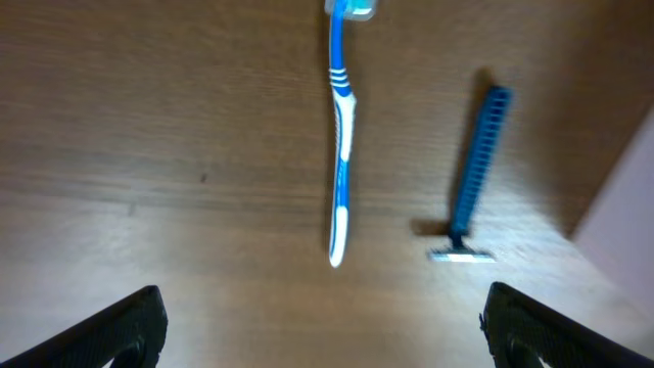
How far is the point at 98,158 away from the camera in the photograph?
7.85 inches

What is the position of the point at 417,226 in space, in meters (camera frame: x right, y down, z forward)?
(0.061, 0.029, 0.227)

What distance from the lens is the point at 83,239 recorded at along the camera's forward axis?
8.90 inches

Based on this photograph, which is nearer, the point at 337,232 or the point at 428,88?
the point at 428,88

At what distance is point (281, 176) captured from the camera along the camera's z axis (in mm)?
207

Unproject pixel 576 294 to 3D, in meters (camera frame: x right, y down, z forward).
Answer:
(0.198, 0.088, 0.261)

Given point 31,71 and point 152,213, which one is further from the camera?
point 152,213

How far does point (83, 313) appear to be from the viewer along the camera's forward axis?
259 millimetres

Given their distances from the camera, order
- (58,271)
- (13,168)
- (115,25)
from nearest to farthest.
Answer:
(115,25), (13,168), (58,271)

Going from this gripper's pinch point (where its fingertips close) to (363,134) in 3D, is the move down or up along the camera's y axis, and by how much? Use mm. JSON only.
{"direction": "up", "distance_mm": 63}

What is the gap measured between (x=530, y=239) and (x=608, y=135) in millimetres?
82

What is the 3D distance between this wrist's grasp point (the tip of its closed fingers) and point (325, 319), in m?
0.188

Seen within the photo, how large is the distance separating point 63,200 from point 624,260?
1.140 feet

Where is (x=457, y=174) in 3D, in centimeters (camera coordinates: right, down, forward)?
(8.1, -0.7, 20.9)

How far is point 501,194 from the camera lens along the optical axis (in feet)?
0.711

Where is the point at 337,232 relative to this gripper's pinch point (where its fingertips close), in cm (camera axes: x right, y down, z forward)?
(0.7, -0.3, 11.9)

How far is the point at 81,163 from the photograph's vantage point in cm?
20.0

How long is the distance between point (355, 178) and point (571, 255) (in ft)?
0.574

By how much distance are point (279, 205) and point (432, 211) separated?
0.333 ft

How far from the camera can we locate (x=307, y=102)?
18.6 cm

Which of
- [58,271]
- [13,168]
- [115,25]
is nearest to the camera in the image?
[115,25]

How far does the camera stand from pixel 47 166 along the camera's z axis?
0.201m

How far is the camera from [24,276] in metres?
0.240

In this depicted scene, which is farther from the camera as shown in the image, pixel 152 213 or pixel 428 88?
pixel 152 213

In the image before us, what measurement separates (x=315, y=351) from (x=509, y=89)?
24.8 cm

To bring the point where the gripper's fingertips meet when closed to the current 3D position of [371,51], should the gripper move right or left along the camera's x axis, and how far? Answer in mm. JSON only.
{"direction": "right", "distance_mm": 24}

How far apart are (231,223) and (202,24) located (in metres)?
0.121
